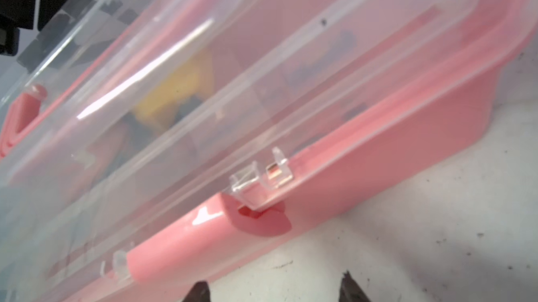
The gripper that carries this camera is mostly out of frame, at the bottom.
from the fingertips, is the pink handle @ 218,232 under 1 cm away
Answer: No
